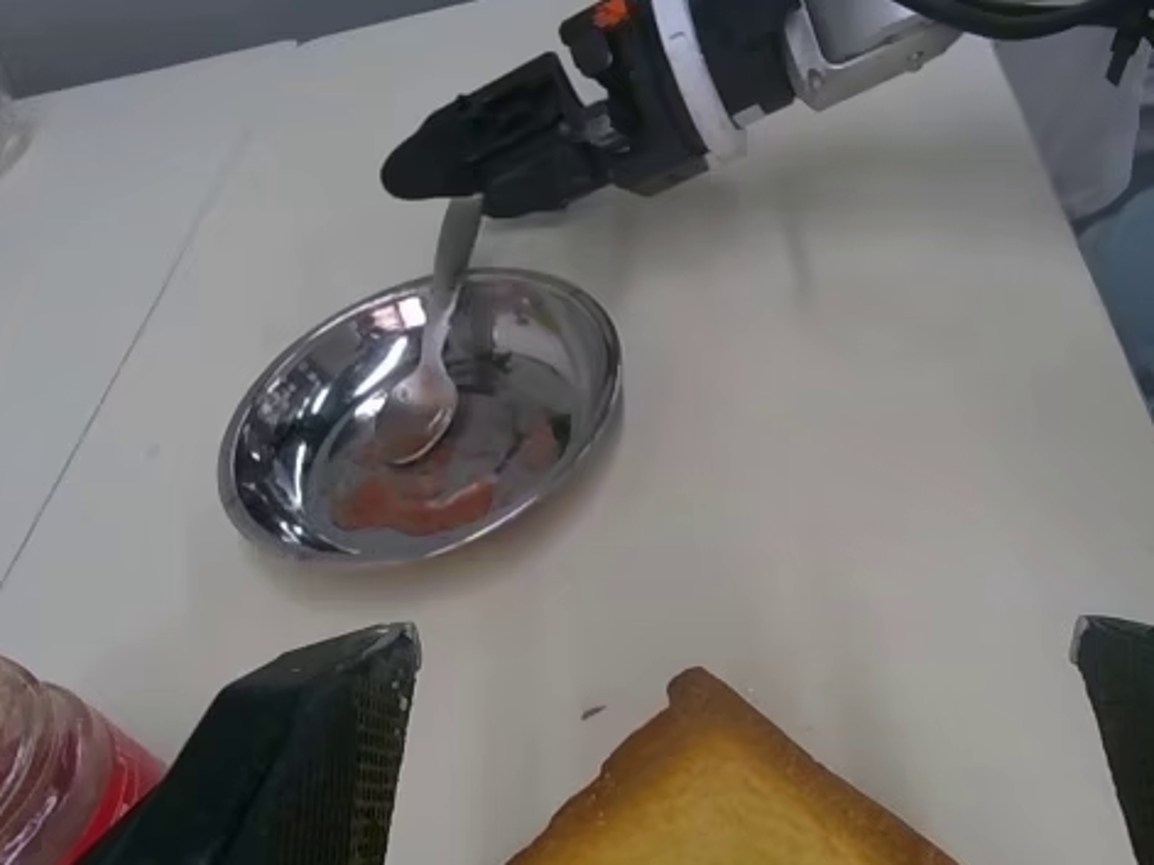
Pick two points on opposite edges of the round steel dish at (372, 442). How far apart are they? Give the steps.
Actual span ≈ 13.9 cm
Edge pixels: (228, 515), (612, 323)
Apparent span = √((612 − 228)² + (515 − 323)²) = 429 px
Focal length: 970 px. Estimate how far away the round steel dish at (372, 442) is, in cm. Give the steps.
Depth = focal length × actual span ÷ apparent span = 970 × 13.9 ÷ 429 = 31.4 cm
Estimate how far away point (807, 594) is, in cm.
26.7
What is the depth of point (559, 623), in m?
0.279
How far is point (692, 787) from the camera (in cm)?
21.8
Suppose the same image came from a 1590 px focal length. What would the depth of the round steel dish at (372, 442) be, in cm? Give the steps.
Depth = focal length × actual span ÷ apparent span = 1590 × 13.9 ÷ 429 = 51.5 cm
